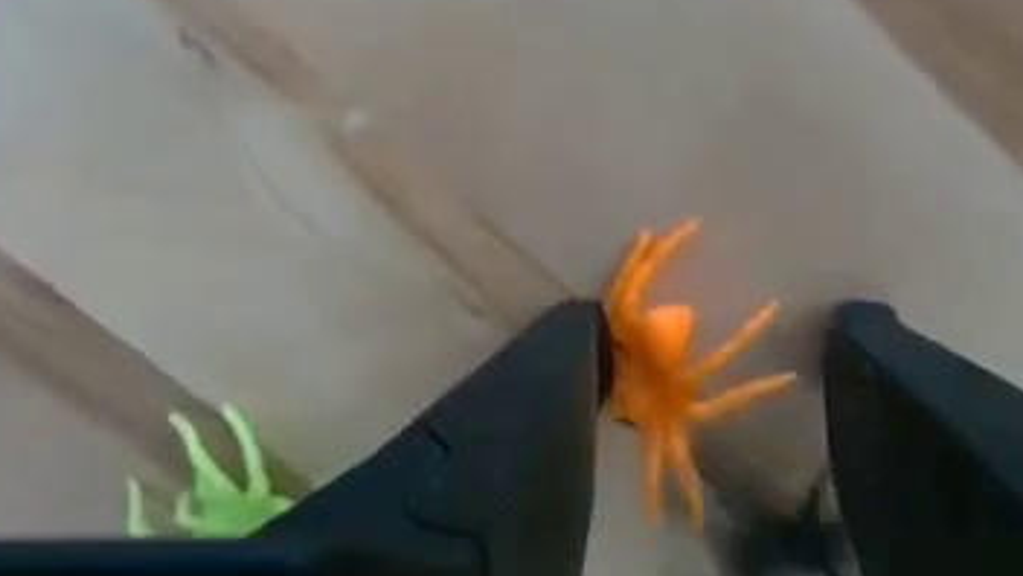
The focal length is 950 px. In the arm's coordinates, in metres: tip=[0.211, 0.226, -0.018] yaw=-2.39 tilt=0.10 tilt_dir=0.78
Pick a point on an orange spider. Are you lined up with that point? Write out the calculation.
Orange spider: at (658, 400)
Spot straight below the gripper: (720, 338)
Offset right in the picture ~ -0.007 m
Offset up in the picture ~ -0.004 m
Picture right, in the arm's axes = (cos(yaw), sin(yaw)) = (cos(-2.39), sin(-2.39)) = (-0.731, -0.683)
Picture up, in the arm's axes = (-sin(yaw), cos(yaw)) = (0.683, -0.731)
Move = offset right * picture right + offset up * picture up = -0.007 * (-0.731, -0.683) + (-0.004) * (0.683, -0.731) = (0.002, 0.008) m
New position = tip + move = (0.211, 0.226) + (0.002, 0.008) = (0.213, 0.234) m
Length of the move = sqrt(0.002**2 + 0.008**2) = 0.008 m
Lined up (within 0.02 m)? 0.008 < 0.02, so yes
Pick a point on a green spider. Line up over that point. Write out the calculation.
Green spider: at (219, 510)
Spot straight below the gripper: (720, 338)
Offset right in the picture ~ -0.059 m
Offset up in the picture ~ -0.021 m
Picture right, in the arm's axes = (cos(yaw), sin(yaw)) = (cos(-2.39), sin(-2.39)) = (-0.731, -0.683)
Picture up, in the arm's axes = (-sin(yaw), cos(yaw)) = (0.683, -0.731)
Move = offset right * picture right + offset up * picture up = -0.059 * (-0.731, -0.683) + (-0.021) * (0.683, -0.731) = (0.029, 0.056) m
New position = tip + move = (0.211, 0.226) + (0.029, 0.056) = (0.240, 0.282) m
Length of the move = sqrt(0.029**2 + 0.056**2) = 0.063 m
Lined up already (within 0.02 m)? 0.063 >= 0.02, so no
